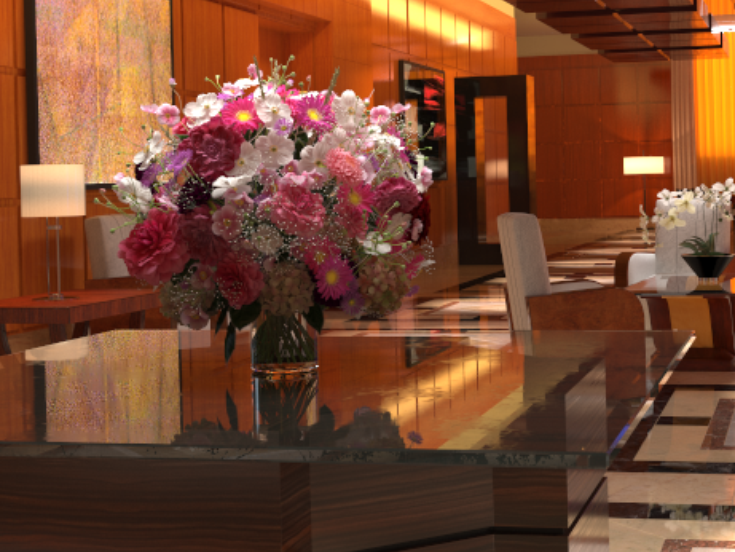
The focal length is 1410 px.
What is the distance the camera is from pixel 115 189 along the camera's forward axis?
9.04 ft

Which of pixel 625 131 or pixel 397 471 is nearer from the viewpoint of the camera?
pixel 397 471

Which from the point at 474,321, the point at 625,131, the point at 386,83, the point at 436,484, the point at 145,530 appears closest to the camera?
the point at 145,530

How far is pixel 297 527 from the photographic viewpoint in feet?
7.85

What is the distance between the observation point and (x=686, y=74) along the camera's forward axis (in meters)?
28.8

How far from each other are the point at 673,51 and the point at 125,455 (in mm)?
23006

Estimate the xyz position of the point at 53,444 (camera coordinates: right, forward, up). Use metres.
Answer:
(-0.49, 2.27, -0.26)

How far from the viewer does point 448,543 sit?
259cm

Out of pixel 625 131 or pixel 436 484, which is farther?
pixel 625 131

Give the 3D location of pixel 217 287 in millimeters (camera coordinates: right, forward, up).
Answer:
(-294, 2839, -22)

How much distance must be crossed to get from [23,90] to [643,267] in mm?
4335

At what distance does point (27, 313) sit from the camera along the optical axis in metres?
7.47

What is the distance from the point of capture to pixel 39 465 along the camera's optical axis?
2.45 metres

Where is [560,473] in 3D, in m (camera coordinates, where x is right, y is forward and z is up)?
(0.35, 2.58, -0.36)

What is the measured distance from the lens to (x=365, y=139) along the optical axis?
2.96 meters

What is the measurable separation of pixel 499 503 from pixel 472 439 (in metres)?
0.51

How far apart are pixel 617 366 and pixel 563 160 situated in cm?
2733

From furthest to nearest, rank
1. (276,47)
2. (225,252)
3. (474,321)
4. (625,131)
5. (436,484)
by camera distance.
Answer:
(625,131) → (276,47) → (474,321) → (225,252) → (436,484)

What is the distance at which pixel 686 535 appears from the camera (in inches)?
175

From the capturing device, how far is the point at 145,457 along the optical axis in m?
2.22

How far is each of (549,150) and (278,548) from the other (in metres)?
28.1

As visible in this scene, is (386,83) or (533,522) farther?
(386,83)

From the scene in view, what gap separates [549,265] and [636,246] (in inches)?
183
